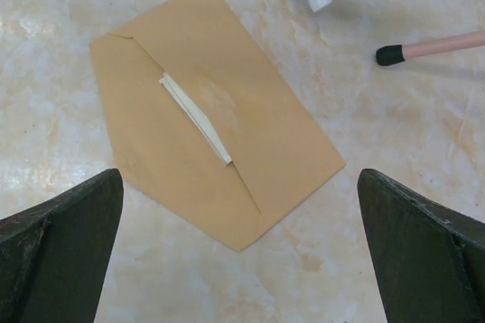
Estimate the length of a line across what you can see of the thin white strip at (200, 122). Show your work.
Physical span ~ 9.6 cm
Opposite edges: (163, 75), (231, 160)
Apparent span = sqrt((231 - 163)**2 + (160 - 75)**2) = 109 px
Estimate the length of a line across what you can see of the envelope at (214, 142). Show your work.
Physical span ~ 21.9 cm
Opposite edges: (125, 24), (275, 223)
Apparent span = sqrt((275 - 125)**2 + (223 - 24)**2) = 249 px
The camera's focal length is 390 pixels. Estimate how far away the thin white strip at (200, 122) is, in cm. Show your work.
Depth = focal length * physical span / apparent span = 390 * 9.6 / 109 = 34.3 cm
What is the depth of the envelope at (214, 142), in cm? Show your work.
Depth = focal length * physical span / apparent span = 390 * 21.9 / 249 = 34.3 cm
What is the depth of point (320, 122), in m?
0.369
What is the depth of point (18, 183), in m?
0.300
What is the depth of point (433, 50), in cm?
36.5
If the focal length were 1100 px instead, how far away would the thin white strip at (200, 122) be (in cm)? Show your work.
Depth = focal length * physical span / apparent span = 1100 * 9.6 / 109 = 96.9 cm
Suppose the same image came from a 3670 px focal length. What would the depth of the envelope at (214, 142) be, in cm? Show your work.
Depth = focal length * physical span / apparent span = 3670 * 21.9 / 249 = 322.8 cm
